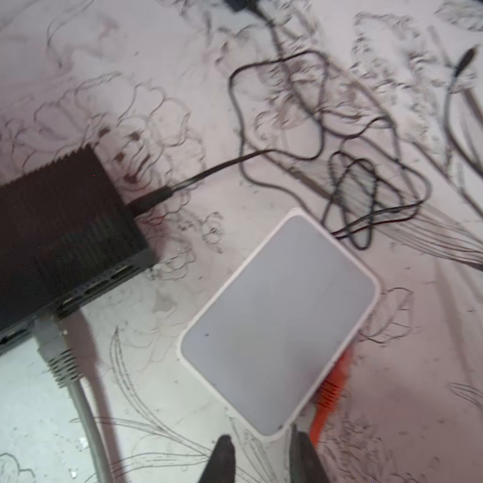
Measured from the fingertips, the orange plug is 3.8 in away.
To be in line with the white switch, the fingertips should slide 0.4 in right.
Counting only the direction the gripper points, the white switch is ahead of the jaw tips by 3.2 in.
